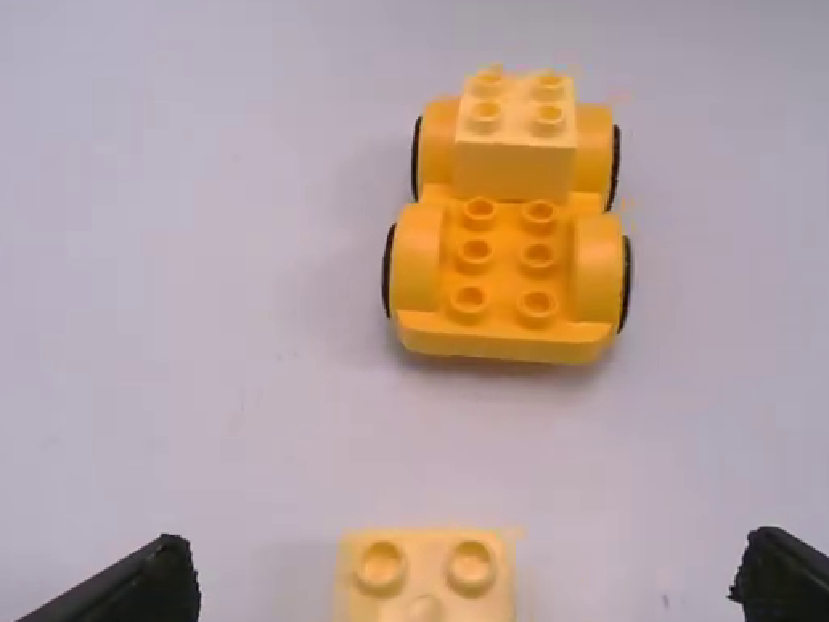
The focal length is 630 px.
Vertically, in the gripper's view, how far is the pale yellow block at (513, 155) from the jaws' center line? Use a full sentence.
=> The vertical component of the pale yellow block at (513, 155)'s offset from the gripper axis, in the wrist image, is 4.4 centimeters up.
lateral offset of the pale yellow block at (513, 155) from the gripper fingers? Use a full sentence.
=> Laterally, the pale yellow block at (513, 155) lies away from the gripper tips by 1.2 centimeters to the right.
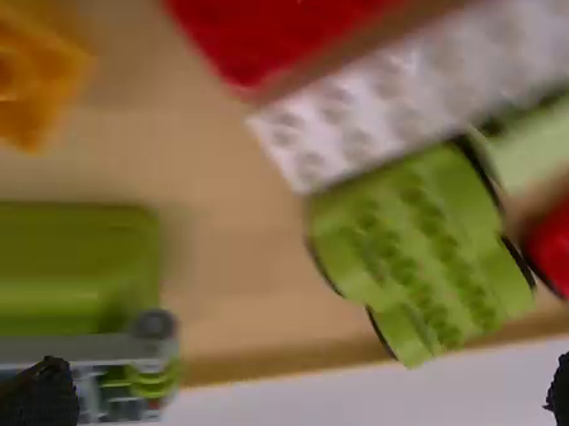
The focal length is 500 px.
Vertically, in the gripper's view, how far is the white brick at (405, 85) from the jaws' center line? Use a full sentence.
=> The vertical component of the white brick at (405, 85)'s offset from the gripper axis, in the wrist image, is 4.1 centimeters up.
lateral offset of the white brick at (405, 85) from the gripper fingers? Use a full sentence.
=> Laterally, the white brick at (405, 85) lies away from the gripper tips by 2.5 centimeters to the right.
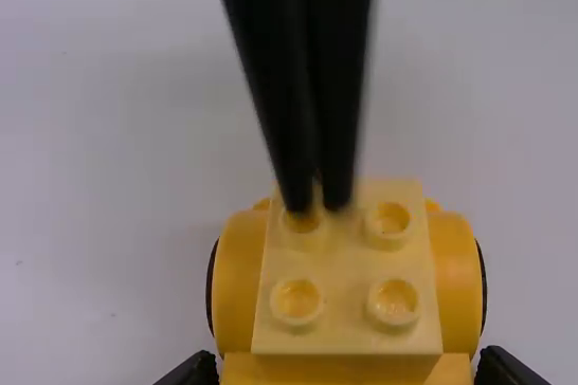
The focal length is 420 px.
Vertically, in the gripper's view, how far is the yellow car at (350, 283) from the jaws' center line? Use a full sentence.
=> The vertical component of the yellow car at (350, 283)'s offset from the gripper axis, in the wrist image, is 3.1 centimeters up.
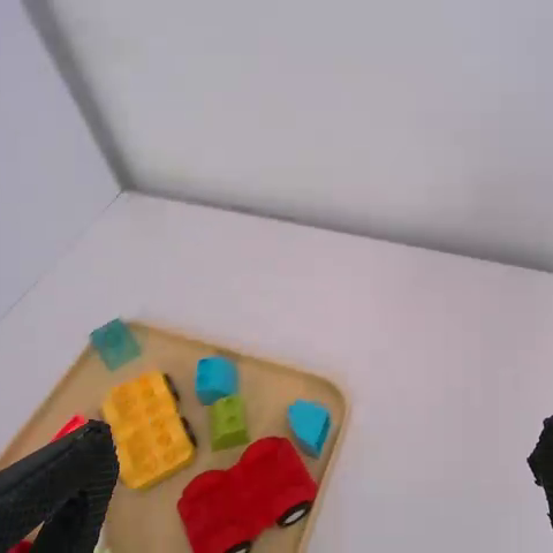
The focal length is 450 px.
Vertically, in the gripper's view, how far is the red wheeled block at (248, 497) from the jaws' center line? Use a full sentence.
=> The vertical component of the red wheeled block at (248, 497)'s offset from the gripper axis, in the wrist image, is 21.2 centimeters down.
